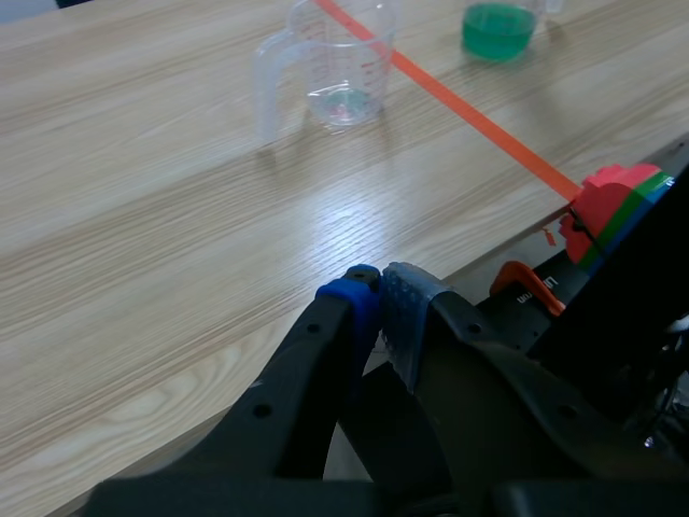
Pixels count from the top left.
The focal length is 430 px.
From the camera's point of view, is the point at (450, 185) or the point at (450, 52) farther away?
The point at (450, 52).
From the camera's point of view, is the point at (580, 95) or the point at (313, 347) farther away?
The point at (580, 95).
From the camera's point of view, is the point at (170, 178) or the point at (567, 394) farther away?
The point at (170, 178).
